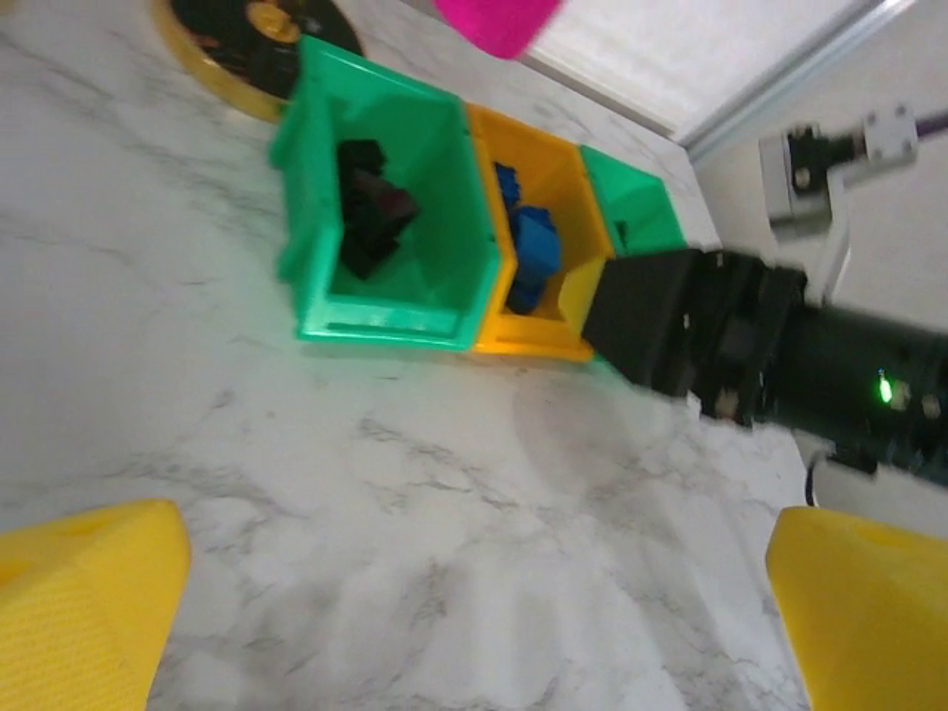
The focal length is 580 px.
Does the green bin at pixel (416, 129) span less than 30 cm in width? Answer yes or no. yes
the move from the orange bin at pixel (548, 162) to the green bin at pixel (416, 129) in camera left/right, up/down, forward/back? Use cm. left 10.4 / up 0.2 / back 6.6
